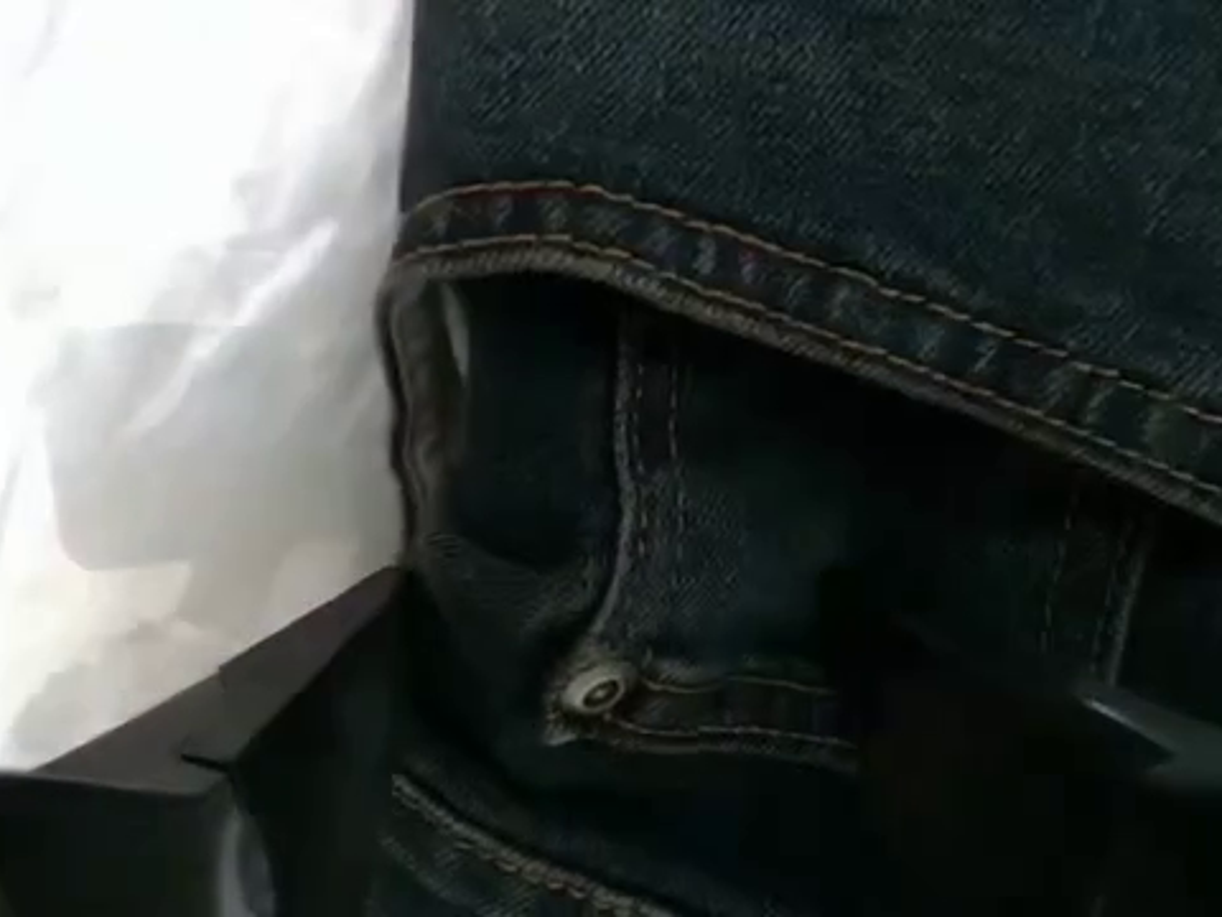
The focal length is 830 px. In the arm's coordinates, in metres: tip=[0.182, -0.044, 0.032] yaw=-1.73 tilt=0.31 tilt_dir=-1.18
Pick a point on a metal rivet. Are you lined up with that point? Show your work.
Metal rivet: at (602, 689)
Going straight down, the gripper lands at: (617, 611)
Error right in the image ~ -0.006 m
Error up in the image ~ -0.005 m
Image right, in the arm's axes = (cos(yaw), sin(yaw)) = (cos(-1.73), sin(-1.73)) = (-0.159, -0.987)
Image up, in the arm's axes = (-sin(yaw), cos(yaw)) = (0.987, -0.159)
Move = error right * image right + error up * image up = -0.006 * (-0.159, -0.987) + (-0.005) * (0.987, -0.159) = (-0.004, 0.007) m
New position = tip + move = (0.182, -0.044) + (-0.004, 0.007) = (0.178, -0.037) m
Distance to move = sqrt((-0.004)**2 + 0.007**2) = 0.008 m
Lined up (within 0.02 m)? 0.008 < 0.02, so yes
